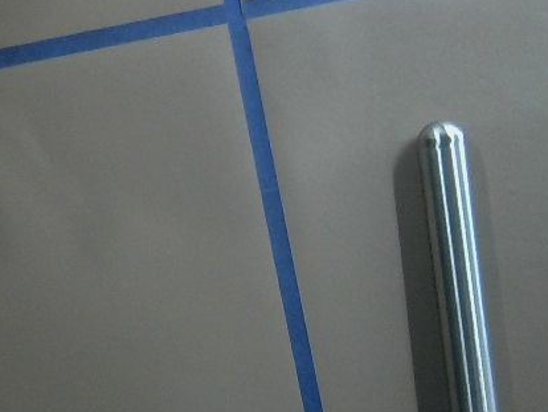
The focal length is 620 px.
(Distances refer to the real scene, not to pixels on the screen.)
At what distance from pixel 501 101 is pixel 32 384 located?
0.290m

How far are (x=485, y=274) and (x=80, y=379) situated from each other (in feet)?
0.734

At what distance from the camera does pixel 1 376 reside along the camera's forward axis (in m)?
0.325

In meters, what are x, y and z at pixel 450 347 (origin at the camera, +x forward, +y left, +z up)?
(0.324, -0.091, -0.073)

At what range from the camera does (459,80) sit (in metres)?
0.325

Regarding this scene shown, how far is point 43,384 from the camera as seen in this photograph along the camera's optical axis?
32.6 centimetres

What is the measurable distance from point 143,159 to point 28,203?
6.5 centimetres

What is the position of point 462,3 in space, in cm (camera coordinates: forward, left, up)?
(32.2, -9.8, 10.5)

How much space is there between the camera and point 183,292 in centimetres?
32.6

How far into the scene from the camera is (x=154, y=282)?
1.066 feet

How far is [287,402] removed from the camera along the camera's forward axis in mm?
334

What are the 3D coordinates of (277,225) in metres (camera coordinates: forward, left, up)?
(0.326, -0.002, -0.010)

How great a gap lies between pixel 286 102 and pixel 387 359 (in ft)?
0.484

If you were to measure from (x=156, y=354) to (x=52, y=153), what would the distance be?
12.0 cm

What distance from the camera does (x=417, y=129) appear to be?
1.070 feet

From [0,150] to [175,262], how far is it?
108 mm

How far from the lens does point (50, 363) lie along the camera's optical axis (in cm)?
32.5

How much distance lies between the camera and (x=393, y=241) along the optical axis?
33.0 centimetres
